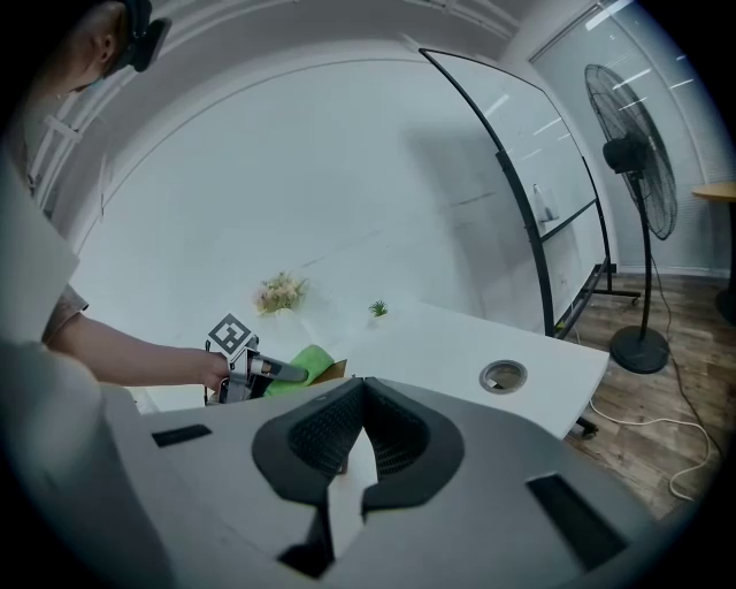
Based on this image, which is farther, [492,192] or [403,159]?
[492,192]

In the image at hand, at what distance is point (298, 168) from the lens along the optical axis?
1.906 feet

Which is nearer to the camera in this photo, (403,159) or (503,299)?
(403,159)

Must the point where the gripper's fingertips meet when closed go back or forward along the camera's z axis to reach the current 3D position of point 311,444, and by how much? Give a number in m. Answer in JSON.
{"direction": "back", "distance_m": 0.051}

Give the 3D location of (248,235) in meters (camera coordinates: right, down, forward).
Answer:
(-0.450, -0.214, 0.567)

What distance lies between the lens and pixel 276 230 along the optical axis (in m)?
0.585

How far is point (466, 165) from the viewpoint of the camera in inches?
27.76

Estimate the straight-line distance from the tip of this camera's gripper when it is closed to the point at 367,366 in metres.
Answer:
0.314

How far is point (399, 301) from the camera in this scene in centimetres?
68.2

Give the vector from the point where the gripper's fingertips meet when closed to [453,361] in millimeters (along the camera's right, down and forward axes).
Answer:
(161, 73, 173)

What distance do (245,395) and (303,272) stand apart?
45.7cm

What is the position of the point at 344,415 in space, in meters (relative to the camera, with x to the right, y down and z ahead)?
(-0.012, 0.063, 0.077)

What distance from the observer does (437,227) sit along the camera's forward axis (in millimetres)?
692

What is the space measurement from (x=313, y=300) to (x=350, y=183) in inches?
18.90

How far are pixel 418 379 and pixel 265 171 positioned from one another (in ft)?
2.811

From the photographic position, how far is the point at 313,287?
622mm

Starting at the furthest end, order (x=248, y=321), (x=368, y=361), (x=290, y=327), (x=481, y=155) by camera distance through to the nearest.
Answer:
(x=481, y=155) > (x=248, y=321) > (x=290, y=327) > (x=368, y=361)

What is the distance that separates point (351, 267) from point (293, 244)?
23.1cm

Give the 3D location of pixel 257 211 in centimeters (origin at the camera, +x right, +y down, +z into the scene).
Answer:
(-42.5, -30.9, 56.6)

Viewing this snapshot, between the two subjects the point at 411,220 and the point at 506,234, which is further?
the point at 506,234

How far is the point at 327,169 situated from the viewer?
60.1cm

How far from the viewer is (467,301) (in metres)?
0.738

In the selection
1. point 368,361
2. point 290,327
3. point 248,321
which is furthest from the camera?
point 248,321

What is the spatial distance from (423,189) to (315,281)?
1.964ft

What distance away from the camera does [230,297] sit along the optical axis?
569mm

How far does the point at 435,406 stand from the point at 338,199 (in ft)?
2.292

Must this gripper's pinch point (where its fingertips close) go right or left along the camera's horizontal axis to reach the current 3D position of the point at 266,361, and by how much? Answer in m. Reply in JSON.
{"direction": "left", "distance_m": 0.168}
